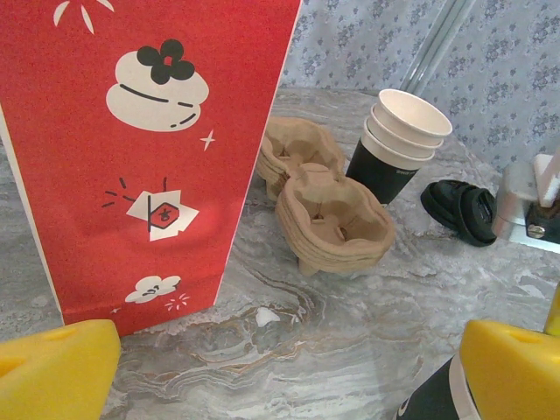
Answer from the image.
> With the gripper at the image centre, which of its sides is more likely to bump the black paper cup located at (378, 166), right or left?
right
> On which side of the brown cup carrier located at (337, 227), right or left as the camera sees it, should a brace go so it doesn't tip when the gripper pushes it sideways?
right
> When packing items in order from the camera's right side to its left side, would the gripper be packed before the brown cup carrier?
no
